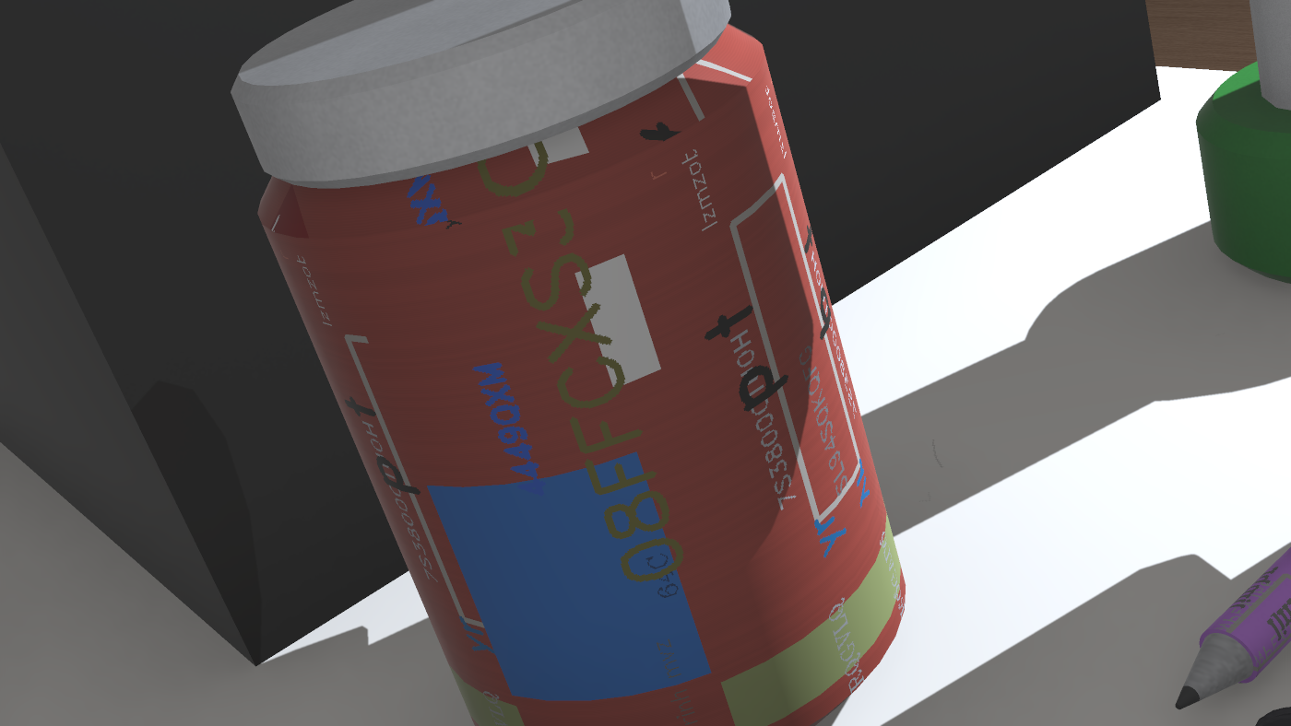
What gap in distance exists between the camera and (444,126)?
0.198 meters

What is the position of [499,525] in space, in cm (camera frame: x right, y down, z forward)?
(-2.1, 2.3, 22.2)

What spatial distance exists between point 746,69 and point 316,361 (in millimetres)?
129

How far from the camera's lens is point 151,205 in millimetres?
286

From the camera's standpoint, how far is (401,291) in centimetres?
20.7

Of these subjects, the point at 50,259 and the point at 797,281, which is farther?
the point at 50,259

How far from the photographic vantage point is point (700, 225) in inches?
8.25

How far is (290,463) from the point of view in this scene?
12.28 inches

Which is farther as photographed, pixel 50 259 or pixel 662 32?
pixel 50 259

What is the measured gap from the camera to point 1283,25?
317 mm

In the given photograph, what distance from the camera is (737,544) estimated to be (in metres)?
0.225

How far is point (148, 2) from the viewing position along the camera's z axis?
0.279 m

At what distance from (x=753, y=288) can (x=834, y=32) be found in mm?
174

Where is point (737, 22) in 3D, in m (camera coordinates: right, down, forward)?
(0.021, -0.078, 0.357)

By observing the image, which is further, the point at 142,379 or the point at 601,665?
the point at 142,379

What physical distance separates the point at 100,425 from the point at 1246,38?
334.9 cm

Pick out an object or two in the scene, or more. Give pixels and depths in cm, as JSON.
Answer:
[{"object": "jar", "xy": [583, 352], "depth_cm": 20.8}]

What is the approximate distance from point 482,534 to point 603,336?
0.037 meters
